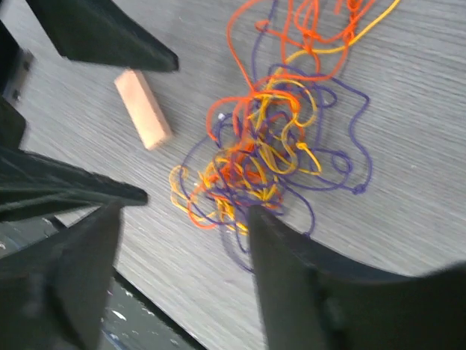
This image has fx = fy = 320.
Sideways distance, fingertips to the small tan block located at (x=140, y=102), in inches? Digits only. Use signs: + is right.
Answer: -1.6
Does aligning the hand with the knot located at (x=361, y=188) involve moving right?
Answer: yep
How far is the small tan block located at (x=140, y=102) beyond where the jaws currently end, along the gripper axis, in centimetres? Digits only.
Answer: 15.1
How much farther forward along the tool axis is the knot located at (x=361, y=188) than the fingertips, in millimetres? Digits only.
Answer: 50
